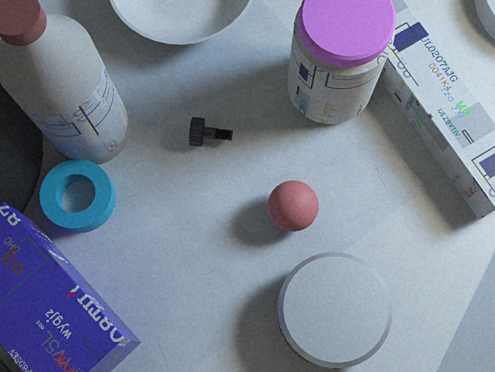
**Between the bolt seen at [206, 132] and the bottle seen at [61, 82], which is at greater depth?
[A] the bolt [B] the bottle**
A

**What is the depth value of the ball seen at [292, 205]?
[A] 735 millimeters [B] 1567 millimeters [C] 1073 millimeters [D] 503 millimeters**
D

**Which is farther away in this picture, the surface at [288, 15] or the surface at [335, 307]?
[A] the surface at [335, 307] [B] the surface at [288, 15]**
B

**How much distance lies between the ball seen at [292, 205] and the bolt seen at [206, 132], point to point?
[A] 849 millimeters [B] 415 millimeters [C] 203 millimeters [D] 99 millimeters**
D

